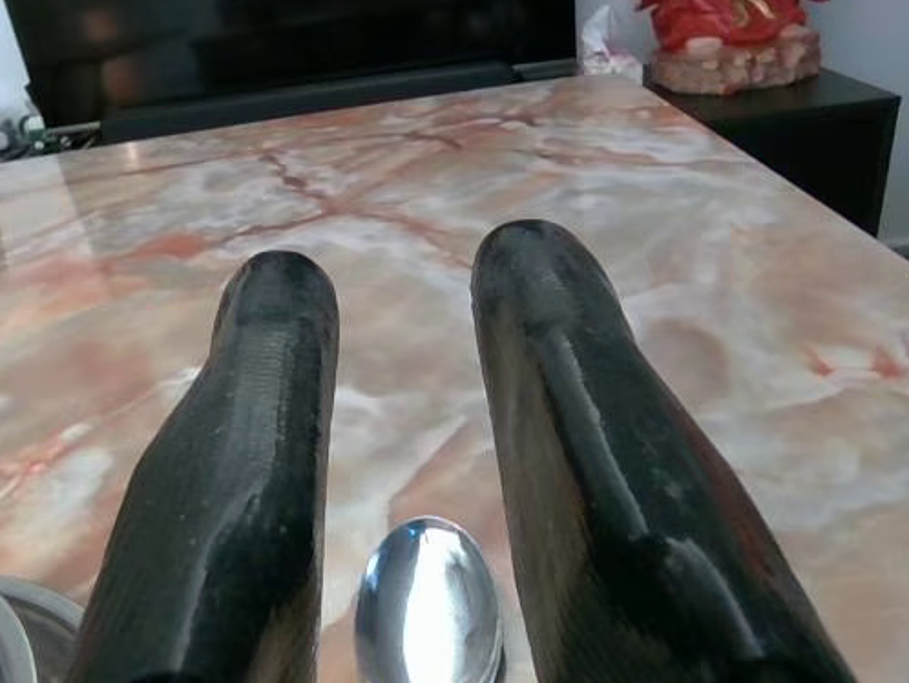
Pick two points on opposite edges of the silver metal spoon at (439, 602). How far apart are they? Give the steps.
True size ≈ 3.9 cm
Endpoints: (356, 602), (499, 602)
Apparent size = 499 - 356 = 143 px
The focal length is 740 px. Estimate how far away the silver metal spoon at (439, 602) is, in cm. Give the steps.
Depth = focal length * true size / apparent size = 740 * 3.9 / 143 = 20.2 cm
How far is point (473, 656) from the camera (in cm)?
18.5
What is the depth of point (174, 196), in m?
0.619
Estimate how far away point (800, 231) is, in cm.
38.7
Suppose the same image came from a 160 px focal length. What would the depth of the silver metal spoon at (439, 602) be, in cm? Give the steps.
Depth = focal length * true size / apparent size = 160 * 3.9 / 143 = 4.4 cm
